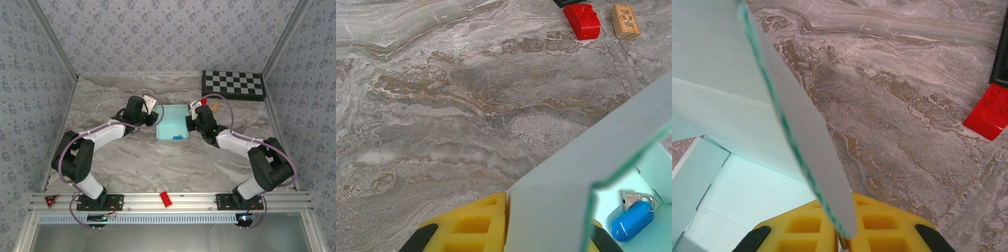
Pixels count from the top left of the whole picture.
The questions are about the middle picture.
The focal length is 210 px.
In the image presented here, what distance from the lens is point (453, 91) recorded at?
0.24m

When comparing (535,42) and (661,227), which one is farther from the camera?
(535,42)

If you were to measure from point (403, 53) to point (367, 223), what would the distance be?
0.19 metres

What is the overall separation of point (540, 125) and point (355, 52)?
0.23 m

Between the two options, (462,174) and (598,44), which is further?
(598,44)

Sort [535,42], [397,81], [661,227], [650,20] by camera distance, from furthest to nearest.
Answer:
[650,20] > [535,42] > [397,81] > [661,227]

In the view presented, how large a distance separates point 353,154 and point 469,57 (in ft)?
0.54

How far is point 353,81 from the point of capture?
0.23 metres

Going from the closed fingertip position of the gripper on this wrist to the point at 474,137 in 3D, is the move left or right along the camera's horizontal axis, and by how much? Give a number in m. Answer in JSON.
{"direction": "left", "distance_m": 0.035}

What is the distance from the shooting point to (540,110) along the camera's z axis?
0.794 feet

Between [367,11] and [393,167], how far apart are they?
22.0 centimetres

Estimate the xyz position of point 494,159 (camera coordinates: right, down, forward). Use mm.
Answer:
(-13, 34, 211)

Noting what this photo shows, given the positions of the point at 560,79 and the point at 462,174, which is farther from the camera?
the point at 560,79

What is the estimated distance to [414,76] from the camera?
23.9 centimetres

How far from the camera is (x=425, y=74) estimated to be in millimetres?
242

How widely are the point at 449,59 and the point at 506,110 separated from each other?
9.8cm

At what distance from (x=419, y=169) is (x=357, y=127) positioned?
0.261 feet

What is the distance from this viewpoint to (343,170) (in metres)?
0.19

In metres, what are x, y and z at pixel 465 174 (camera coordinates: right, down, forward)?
(-0.041, 0.047, 0.201)

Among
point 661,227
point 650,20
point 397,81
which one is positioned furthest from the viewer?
point 650,20

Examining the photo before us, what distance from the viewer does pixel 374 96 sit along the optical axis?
22.3 centimetres

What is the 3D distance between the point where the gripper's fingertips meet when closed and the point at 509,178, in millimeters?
113

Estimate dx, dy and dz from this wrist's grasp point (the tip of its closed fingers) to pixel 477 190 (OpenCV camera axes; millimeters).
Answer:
(-29, 26, 103)

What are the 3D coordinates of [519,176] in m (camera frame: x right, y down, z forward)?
(0.012, 0.050, 0.207)

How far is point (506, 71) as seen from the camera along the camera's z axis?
25.9cm

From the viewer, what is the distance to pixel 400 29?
0.27 metres

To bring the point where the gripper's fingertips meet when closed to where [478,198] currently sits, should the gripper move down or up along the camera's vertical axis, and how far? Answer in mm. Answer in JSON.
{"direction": "down", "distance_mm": 33}
